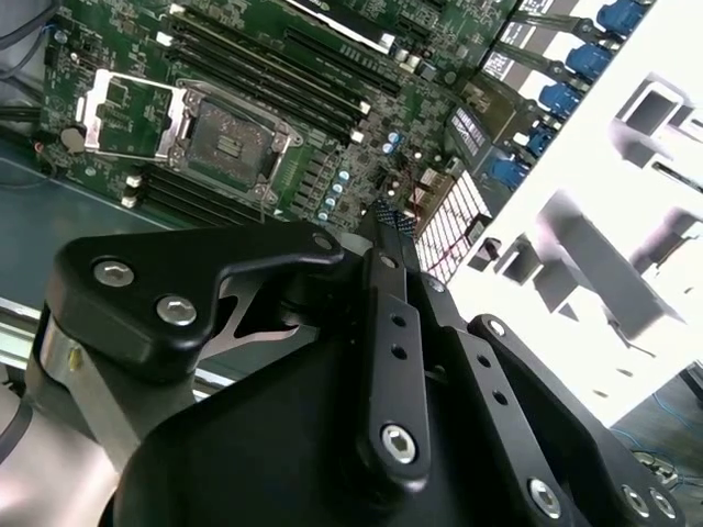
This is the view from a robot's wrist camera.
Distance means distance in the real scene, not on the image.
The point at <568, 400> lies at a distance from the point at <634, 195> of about 13.8 inches.
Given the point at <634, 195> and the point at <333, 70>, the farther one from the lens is the point at <634, 195>.
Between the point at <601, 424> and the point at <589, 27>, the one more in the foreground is the point at <601, 424>.
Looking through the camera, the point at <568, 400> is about 3.8 inches away.
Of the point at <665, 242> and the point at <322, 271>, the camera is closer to the point at <322, 271>.
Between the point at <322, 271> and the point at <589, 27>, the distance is 7.4 inches.
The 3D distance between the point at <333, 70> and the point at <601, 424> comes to 11.4 inches.
